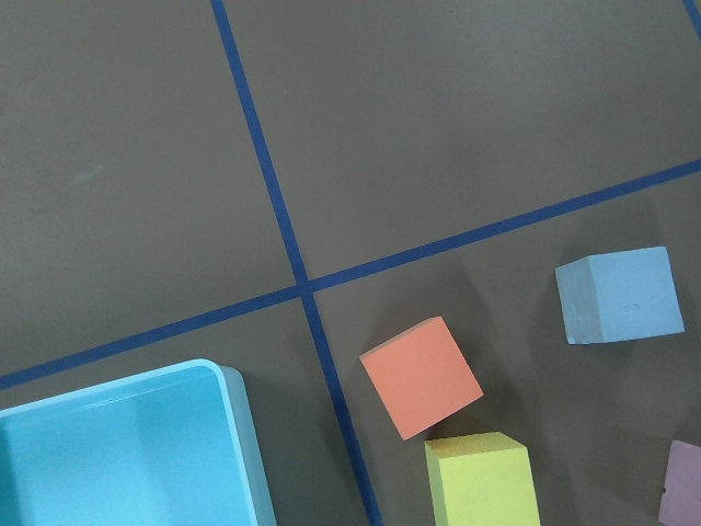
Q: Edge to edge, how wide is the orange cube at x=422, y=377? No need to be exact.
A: about 6 cm
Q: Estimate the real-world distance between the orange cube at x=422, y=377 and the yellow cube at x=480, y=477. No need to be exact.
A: about 7 cm
